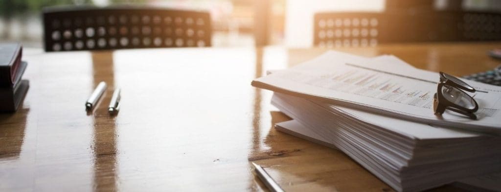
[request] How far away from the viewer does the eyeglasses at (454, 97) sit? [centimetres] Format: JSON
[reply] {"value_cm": 84.0}
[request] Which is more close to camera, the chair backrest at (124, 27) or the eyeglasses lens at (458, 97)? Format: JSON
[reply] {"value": "eyeglasses lens"}
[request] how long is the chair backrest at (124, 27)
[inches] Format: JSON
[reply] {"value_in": 18.4}
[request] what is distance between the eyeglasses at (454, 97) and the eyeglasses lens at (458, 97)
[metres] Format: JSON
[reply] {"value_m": 0.006}
